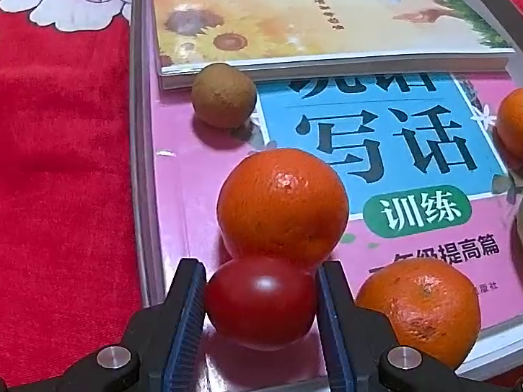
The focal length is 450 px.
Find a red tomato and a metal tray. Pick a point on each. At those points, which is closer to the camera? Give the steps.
Red tomato: pixel (261, 300), depth ≈ 10.6 cm
Metal tray: pixel (140, 126), depth ≈ 15.7 cm
Comparison: 10.6 < 15.7
Closer to the camera: red tomato
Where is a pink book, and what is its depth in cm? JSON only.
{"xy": [466, 147], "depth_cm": 19.7}
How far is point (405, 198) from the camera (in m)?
0.18
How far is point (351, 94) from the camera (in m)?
0.21
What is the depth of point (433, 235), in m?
0.17
